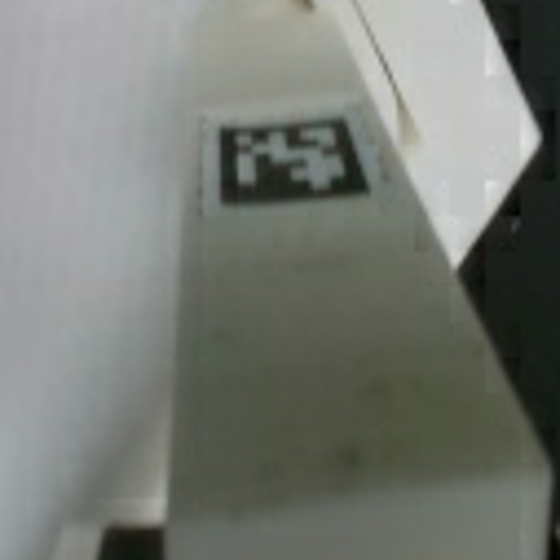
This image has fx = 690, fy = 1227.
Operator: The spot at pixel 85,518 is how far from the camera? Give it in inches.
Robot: 8.0 in
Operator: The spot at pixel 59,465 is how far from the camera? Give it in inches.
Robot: 7.9 in
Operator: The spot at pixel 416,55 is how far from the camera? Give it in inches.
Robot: 6.1 in
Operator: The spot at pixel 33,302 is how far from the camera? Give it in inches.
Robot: 7.4 in
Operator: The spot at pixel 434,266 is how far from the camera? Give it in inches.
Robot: 3.2 in
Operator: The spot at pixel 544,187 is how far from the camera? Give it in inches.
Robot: 7.7 in
